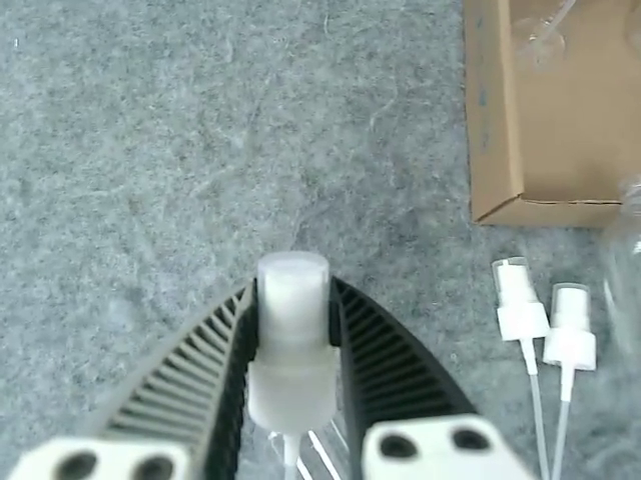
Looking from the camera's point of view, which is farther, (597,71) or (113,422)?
(597,71)

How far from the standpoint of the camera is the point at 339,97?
9.90 inches

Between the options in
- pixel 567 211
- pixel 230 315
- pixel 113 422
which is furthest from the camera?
pixel 567 211

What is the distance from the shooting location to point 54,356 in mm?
229

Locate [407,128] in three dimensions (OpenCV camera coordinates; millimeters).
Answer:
(48, -63, 247)

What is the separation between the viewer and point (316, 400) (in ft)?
0.433

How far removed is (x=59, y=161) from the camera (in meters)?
0.249

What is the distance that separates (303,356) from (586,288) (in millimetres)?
172

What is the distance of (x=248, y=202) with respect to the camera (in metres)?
0.241

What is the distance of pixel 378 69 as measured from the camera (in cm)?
25.4

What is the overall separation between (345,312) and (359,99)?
165 millimetres

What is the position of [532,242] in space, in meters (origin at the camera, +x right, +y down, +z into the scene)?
(0.110, -0.001, 0.234)

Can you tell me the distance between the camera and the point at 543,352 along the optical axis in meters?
0.224

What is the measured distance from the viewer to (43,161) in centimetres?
25.0

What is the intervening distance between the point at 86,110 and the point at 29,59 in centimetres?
5.1

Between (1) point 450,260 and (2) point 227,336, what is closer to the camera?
(2) point 227,336

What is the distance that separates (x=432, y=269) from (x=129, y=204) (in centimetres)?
16.3

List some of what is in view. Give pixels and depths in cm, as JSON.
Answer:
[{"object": "grey carpet", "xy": [150, 151], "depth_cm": 24.8}]
